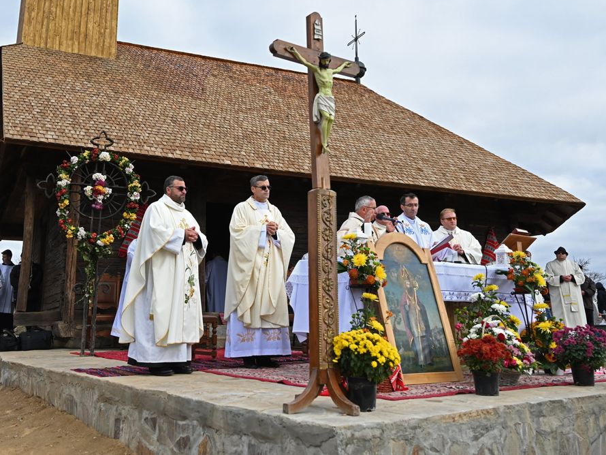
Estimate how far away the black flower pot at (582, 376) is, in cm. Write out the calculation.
Opposite edges: (571, 374), (594, 374)
Actual span ~ 20.1 cm
Span in the image = 594 - 571 = 23 px
Focal length ~ 590 px
Depth = focal length * actual span / span in the image = 590 * 20.1 / 23 = 515.6 cm
